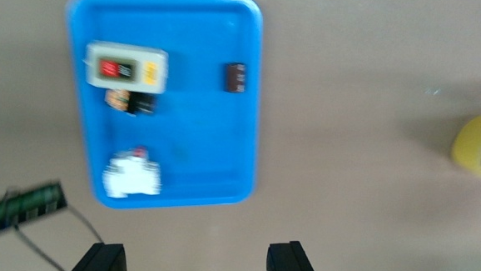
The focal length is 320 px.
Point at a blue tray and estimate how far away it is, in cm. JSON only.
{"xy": [239, 26], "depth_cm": 47.5}
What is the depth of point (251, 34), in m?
0.462
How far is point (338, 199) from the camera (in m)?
0.611
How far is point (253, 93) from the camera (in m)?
0.487
